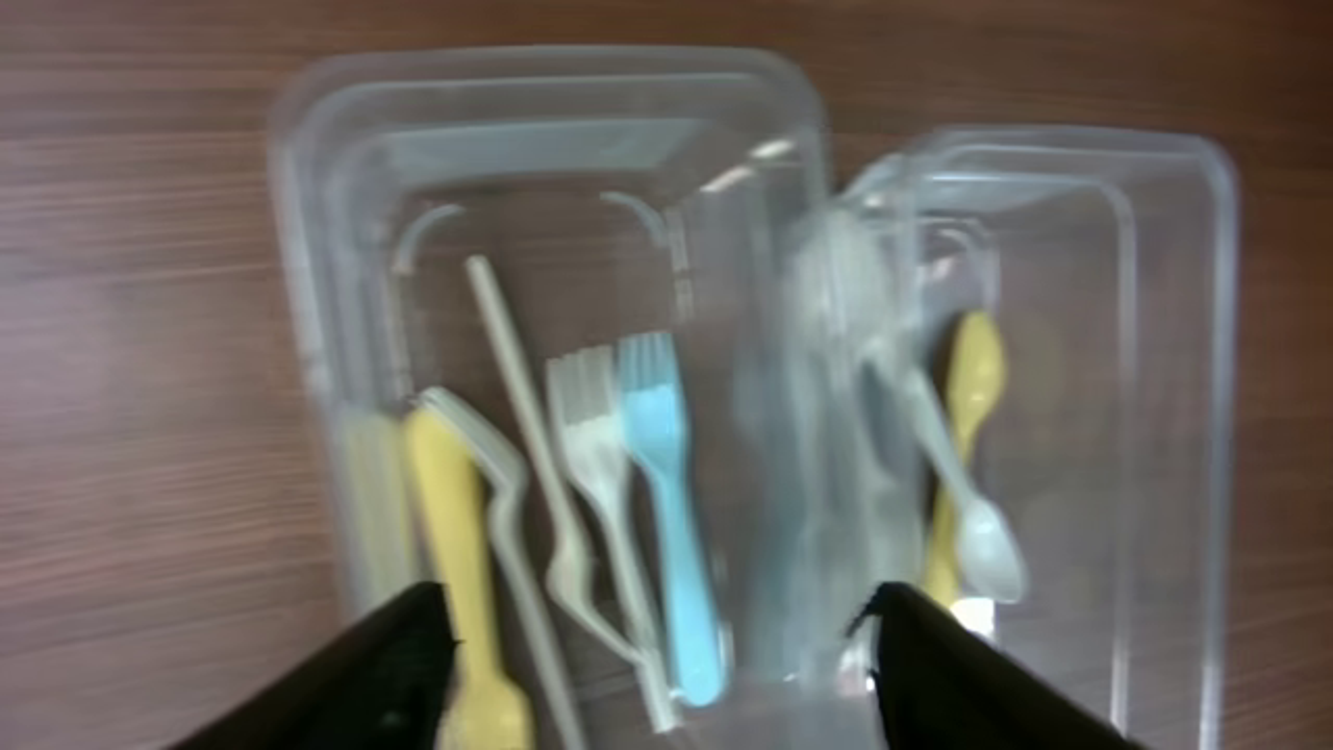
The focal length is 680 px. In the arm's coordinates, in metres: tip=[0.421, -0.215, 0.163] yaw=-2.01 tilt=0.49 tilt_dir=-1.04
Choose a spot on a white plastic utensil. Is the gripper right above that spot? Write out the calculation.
White plastic utensil: at (580, 394)
Spot straight below the gripper: (535, 438)
Offset right in the picture ~ 0.017 m
Offset up in the picture ~ 0.017 m
Picture right, in the arm's axes = (cos(yaw), sin(yaw)) = (cos(-2.01), sin(-2.01)) = (-0.425, -0.905)
Picture up, in the arm's axes = (-sin(yaw), cos(yaw)) = (0.905, -0.425)
Move = offset right * picture right + offset up * picture up = 0.017 * (-0.425, -0.905) + 0.017 * (0.905, -0.425) = (0.008, -0.023) m
Goal = tip + move = (0.421, -0.215) + (0.008, -0.023) = (0.429, -0.238) m
Distance to move = sqrt(0.008**2 + (-0.023)**2) = 0.024 m
Lined up (within 0.02 m)? 0.024 >= 0.02, so no
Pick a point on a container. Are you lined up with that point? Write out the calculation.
Container: at (609, 165)
Spot straight below the gripper: (535, 438)
Offset right in the picture ~ 0.028 m
Offset up in the picture ~ 0.106 m
Picture right, in the arm's axes = (cos(yaw), sin(yaw)) = (cos(-2.01), sin(-2.01)) = (-0.425, -0.905)
Picture up, in the arm's axes = (-sin(yaw), cos(yaw)) = (0.905, -0.425)
Move = offset right * picture right + offset up * picture up = 0.028 * (-0.425, -0.905) + 0.106 * (0.905, -0.425) = (0.084, -0.070) m
Goal = tip + move = (0.421, -0.215) + (0.084, -0.070) = (0.505, -0.285) m
Distance to move = sqrt(0.084**2 + (-0.070)**2) = 0.109 m
Lined up (within 0.02 m)? 0.109 >= 0.02, so no
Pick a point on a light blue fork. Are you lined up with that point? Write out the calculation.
Light blue fork: at (650, 373)
Spot straight below the gripper: (535, 438)
Offset right in the picture ~ 0.046 m
Offset up in the picture ~ 0.025 m
Picture right, in the arm's axes = (cos(yaw), sin(yaw)) = (cos(-2.01), sin(-2.01)) = (-0.425, -0.905)
Picture up, in the arm's axes = (-sin(yaw), cos(yaw)) = (0.905, -0.425)
Move = offset right * picture right + offset up * picture up = 0.046 * (-0.425, -0.905) + 0.025 * (0.905, -0.425) = (0.003, -0.052) m
Goal = tip + move = (0.421, -0.215) + (0.003, -0.052) = (0.424, -0.267) m
Distance to move = sqrt(0.003**2 + (-0.052)**2) = 0.052 m
Lined up (within 0.02 m)? 0.052 >= 0.02, so no
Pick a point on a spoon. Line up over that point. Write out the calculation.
Spoon: at (988, 553)
Spot straight below the gripper: (535, 438)
Offset right in the picture ~ 0.204 m
Offset up in the picture ~ -0.058 m
Picture right, in the arm's axes = (cos(yaw), sin(yaw)) = (cos(-2.01), sin(-2.01)) = (-0.425, -0.905)
Picture up, in the arm's axes = (-sin(yaw), cos(yaw)) = (0.905, -0.425)
Move = offset right * picture right + offset up * picture up = 0.204 * (-0.425, -0.905) + (-0.058) * (0.905, -0.425) = (-0.139, -0.160) m
Goal = tip + move = (0.421, -0.215) + (-0.139, -0.160) = (0.282, -0.375) m
Distance to move = sqrt((-0.139)**2 + (-0.160)**2) = 0.212 m
Lined up before the move (within 0.02 m)? 0.212 >= 0.02, so no
